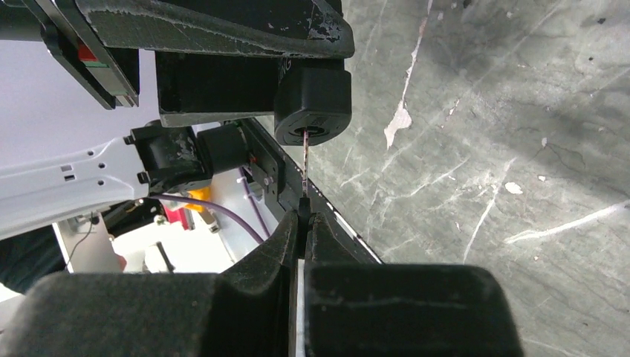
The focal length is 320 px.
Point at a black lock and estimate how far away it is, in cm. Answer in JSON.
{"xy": [313, 96], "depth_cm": 11.5}
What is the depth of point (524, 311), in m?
0.18
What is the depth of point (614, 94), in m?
0.12
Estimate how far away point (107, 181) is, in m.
0.35
